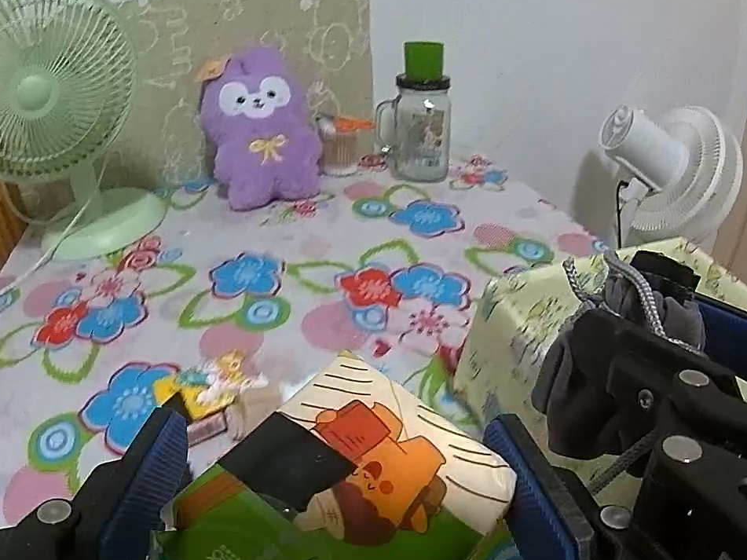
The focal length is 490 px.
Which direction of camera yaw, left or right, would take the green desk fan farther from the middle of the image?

right

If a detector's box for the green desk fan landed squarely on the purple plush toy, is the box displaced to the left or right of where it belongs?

right

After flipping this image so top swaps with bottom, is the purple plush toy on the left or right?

left

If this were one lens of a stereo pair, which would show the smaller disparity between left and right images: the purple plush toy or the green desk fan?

the purple plush toy

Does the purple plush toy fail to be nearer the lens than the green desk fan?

yes

